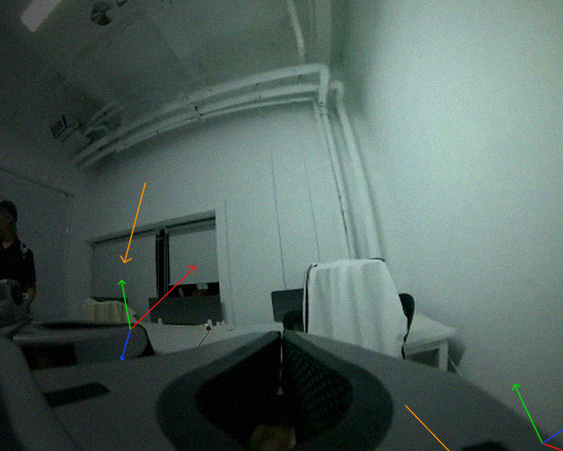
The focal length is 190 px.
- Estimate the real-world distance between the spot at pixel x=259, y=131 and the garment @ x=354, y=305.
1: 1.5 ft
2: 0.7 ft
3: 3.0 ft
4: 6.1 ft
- 4: 6.1 ft
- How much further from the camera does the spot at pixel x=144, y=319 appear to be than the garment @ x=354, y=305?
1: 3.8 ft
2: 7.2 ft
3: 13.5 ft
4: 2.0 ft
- 1: 3.8 ft
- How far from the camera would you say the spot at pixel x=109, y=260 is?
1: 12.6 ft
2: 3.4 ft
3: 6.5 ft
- 3: 6.5 ft
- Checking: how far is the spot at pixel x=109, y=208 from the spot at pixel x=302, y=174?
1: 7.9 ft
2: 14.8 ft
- 1: 7.9 ft
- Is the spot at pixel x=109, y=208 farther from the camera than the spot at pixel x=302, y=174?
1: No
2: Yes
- 2: Yes
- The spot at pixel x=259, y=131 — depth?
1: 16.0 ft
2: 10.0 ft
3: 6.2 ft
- 3: 6.2 ft
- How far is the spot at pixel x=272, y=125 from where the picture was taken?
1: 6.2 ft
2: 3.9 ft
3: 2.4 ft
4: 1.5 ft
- 1: 6.2 ft
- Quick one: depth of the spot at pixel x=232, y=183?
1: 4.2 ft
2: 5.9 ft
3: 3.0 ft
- 2: 5.9 ft
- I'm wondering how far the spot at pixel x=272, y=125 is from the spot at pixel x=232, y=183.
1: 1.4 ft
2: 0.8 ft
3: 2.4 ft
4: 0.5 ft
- 3: 2.4 ft
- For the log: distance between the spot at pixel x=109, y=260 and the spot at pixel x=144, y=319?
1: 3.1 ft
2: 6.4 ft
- 1: 3.1 ft
